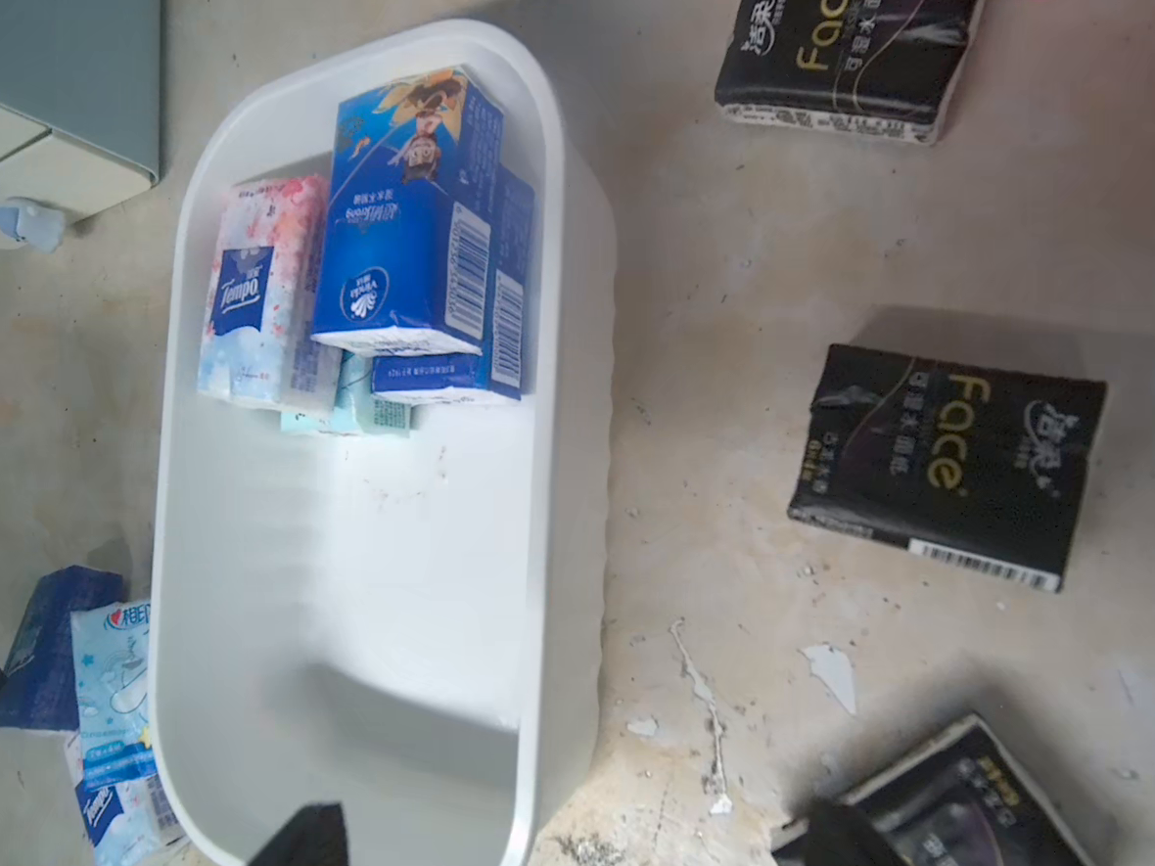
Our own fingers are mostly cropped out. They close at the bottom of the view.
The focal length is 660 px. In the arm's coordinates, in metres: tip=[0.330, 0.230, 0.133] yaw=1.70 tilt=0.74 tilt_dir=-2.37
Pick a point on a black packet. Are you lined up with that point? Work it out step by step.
Black packet: at (854, 26)
Going straight down, the gripper lands at: (741, 689)
Gap right in the image ≈ 0.040 m
Gap up in the image ≈ 0.168 m
Image right, in the arm's axes = (cos(yaw), sin(yaw)) = (cos(1.70), sin(1.70)) = (-0.129, 0.992)
Image up, in the arm's axes = (-sin(yaw), cos(yaw)) = (-0.992, -0.129)
Move = gap right * image right + gap up * image up = 0.040 * (-0.129, 0.992) + 0.168 * (-0.992, -0.129) = (-0.172, 0.018) m
New position = tip + move = (0.330, 0.230) + (-0.172, 0.018) = (0.158, 0.248) m
Distance to move = sqrt((-0.172)^2 + 0.018^2) = 0.173 m
Lined up (within 0.02 m)? 0.173 >= 0.02, so no
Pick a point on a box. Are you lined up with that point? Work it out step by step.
Box: at (418, 132)
Going straight down, the gripper lands at: (741, 689)
Gap right in the image ≈ -0.074 m
Gap up in the image ≈ 0.153 m
Image right, in the arm's axes = (cos(yaw), sin(yaw)) = (cos(1.70), sin(1.70)) = (-0.129, 0.992)
Image up, in the arm's axes = (-sin(yaw), cos(yaw)) = (-0.992, -0.129)
Move = gap right * image right + gap up * image up = -0.074 * (-0.129, 0.992) + 0.153 * (-0.992, -0.129) = (-0.142, -0.093) m
New position = tip + move = (0.330, 0.230) + (-0.142, -0.093) = (0.188, 0.137) m
Distance to move = sqrt((-0.142)^2 + (-0.093)^2) = 0.170 m
Lined up (within 0.02 m)? 0.170 >= 0.02, so no
